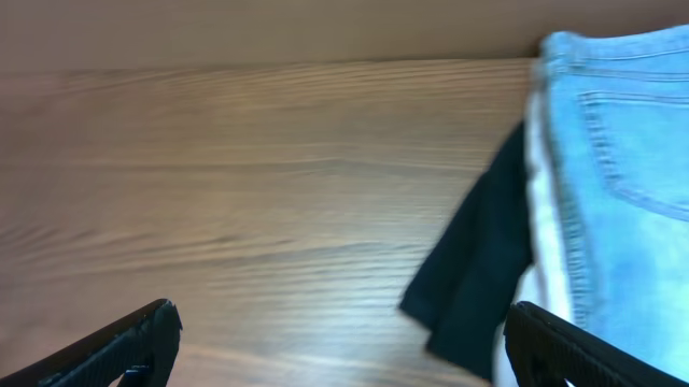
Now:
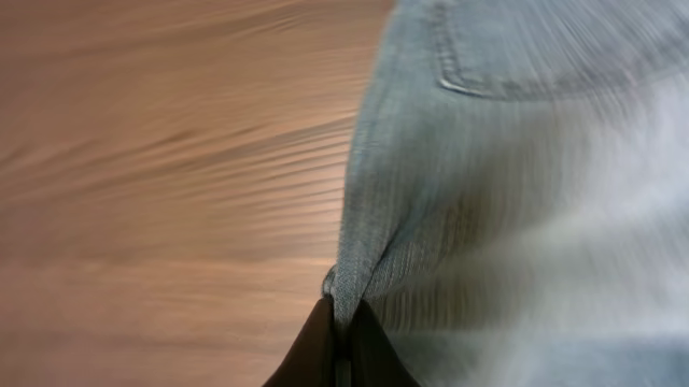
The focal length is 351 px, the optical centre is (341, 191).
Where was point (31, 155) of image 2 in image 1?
[97, 236]
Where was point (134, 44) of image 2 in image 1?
[209, 168]
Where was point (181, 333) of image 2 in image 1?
out of view
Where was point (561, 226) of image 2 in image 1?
hidden
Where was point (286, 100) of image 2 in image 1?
[317, 224]
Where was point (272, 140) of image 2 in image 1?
[301, 252]
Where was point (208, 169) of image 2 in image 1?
[243, 268]
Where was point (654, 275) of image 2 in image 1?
out of view
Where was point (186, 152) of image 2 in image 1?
[229, 251]
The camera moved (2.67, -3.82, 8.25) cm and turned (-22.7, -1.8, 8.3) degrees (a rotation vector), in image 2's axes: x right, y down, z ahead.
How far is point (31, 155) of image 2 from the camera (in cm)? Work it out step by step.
In image 1: (97, 236)
Lens distortion: small
Corrected for the turn = (97, 236) rotated by (22.7, 1.8, -8.3) degrees = (110, 130)
Parallax in x = 110 - 31 = 79 px
Pixels from centre = 110 - 341 = -231 px
Depth = (focal length × move right - pixels from centre × move ahead) / parallax = (351 × 2.67 - (-231) × 8.25) / 79 = (937.17 - (-1905.75)) / 79 = 2842.92 / 79 = 36.0 cm
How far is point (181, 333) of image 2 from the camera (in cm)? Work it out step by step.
In image 1: out of view, so can't triangulate
Depth by eye ≈ 32.9 cm
